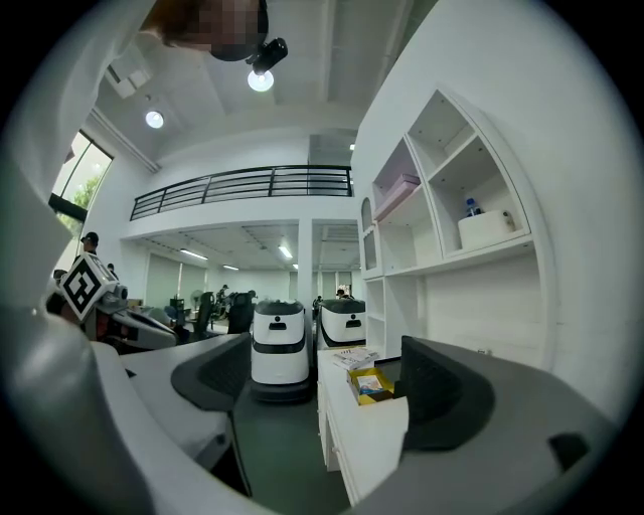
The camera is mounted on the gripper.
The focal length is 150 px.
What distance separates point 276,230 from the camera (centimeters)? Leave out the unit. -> 334.9
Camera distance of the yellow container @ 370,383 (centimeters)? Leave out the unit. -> 51.1
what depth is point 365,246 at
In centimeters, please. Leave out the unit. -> 108.5
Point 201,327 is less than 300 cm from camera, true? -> Yes
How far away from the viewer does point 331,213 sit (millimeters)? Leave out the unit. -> 2524
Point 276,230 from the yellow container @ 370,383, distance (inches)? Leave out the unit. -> 130.5
